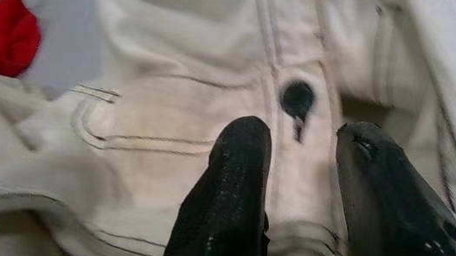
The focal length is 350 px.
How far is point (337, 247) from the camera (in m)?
0.099
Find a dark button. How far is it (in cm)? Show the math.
Position in the image: (297, 98)
Edges: (280, 104), (309, 114)
Size in pixels = √((309 − 280)² + (114 − 104)²) = 31 px
Real size ≈ 1.3 cm
Distance = focal length × real size ÷ size in pixels = 350 × 1.3 ÷ 31 = 14.7 cm
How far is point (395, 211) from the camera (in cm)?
6.5
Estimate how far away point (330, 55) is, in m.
0.143
